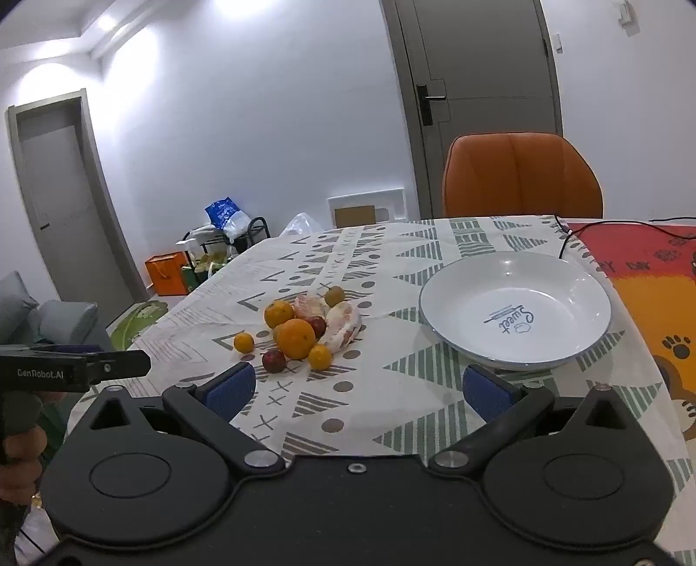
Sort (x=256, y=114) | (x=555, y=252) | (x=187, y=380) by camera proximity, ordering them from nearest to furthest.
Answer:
1. (x=187, y=380)
2. (x=555, y=252)
3. (x=256, y=114)

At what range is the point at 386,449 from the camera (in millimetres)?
224

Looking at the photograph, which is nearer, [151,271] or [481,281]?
[481,281]

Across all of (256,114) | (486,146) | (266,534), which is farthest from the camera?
(256,114)

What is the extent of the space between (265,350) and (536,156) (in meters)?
0.863

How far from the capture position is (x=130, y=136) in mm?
1964

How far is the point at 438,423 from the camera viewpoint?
0.777 feet

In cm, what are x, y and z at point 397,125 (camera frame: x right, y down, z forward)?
(22.6, -90.1, 164.2)

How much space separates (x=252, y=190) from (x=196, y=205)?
0.515 m

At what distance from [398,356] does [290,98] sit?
1.853 m

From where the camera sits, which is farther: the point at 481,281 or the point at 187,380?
the point at 481,281

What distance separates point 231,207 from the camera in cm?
204.0

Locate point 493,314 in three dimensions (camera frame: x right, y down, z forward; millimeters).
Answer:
(153, 30, 340)

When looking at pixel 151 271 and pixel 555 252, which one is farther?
pixel 151 271

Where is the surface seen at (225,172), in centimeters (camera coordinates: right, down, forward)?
(-89.6, -78.3, 198.8)

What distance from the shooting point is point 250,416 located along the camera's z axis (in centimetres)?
27.9

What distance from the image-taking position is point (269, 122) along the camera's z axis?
1764 millimetres

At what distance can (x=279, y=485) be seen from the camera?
0.050 metres

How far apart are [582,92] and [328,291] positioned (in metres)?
1.556

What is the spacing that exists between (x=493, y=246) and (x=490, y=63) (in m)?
1.507

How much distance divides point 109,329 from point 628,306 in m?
3.060

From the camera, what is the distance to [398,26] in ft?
4.395

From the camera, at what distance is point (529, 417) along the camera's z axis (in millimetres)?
68
